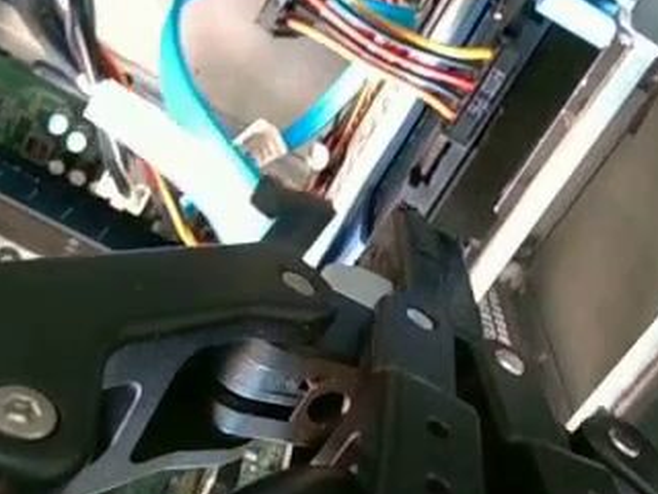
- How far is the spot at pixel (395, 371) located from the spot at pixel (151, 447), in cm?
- roughly 3.3 cm
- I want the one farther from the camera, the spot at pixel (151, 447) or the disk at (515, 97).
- The disk at (515, 97), I'd say.
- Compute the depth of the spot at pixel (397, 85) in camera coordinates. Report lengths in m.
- Approximately 0.192 m.
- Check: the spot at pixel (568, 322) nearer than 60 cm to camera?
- Yes
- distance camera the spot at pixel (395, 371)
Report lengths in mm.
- Around 103 mm.
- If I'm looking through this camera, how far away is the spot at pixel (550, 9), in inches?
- 6.6 in, roughly.
